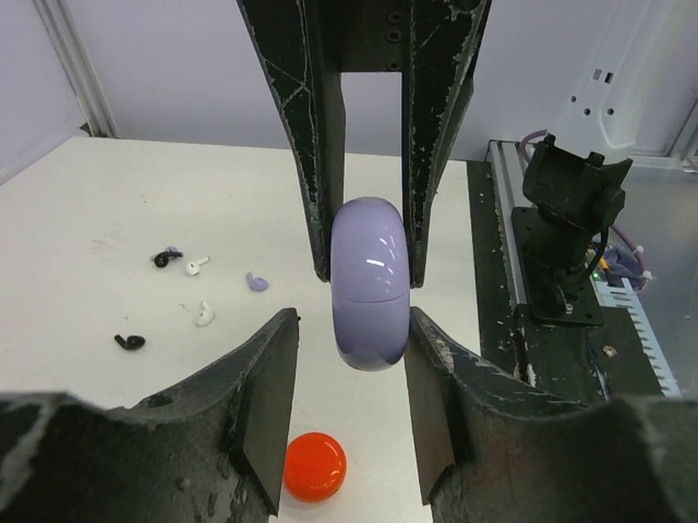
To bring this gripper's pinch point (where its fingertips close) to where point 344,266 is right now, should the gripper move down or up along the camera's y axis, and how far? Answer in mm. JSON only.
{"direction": "up", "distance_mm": 18}

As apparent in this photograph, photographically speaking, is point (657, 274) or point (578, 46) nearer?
point (657, 274)

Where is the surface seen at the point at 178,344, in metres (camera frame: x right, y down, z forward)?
(-0.173, 0.082, 0.414)

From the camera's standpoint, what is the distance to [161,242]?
53.3 cm

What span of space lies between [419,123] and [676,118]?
76.4cm

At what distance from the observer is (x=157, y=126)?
32.00 inches

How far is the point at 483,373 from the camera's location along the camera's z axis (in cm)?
9.0

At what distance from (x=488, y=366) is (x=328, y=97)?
3.25 inches

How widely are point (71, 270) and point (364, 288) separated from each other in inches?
20.31

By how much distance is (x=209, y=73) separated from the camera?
0.728m

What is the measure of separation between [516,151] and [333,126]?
661 millimetres

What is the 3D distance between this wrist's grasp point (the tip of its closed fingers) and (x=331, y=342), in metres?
0.274

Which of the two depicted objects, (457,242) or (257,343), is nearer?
(257,343)

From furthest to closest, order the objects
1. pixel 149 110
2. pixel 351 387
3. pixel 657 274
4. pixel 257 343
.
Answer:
pixel 149 110
pixel 657 274
pixel 351 387
pixel 257 343

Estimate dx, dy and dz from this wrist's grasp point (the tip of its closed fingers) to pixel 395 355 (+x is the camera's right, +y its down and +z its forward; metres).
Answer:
(0.012, 0.005, -0.041)

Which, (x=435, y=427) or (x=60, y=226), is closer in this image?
(x=435, y=427)

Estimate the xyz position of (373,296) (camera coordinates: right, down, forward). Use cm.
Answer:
(0.4, 0.9, 10.3)

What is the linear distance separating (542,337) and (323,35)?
38.3 cm

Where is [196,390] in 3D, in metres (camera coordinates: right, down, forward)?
(-0.030, 0.025, 0.080)

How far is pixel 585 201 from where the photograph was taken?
0.387m

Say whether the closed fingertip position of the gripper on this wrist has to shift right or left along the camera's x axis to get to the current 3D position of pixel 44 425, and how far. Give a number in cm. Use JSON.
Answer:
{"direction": "left", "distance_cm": 2.2}

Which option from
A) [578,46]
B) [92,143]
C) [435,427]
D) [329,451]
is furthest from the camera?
[92,143]

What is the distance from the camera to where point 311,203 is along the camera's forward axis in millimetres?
118

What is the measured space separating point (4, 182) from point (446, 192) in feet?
2.192

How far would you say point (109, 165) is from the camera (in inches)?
26.94

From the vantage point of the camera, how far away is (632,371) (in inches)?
15.00

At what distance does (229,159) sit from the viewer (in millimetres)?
692
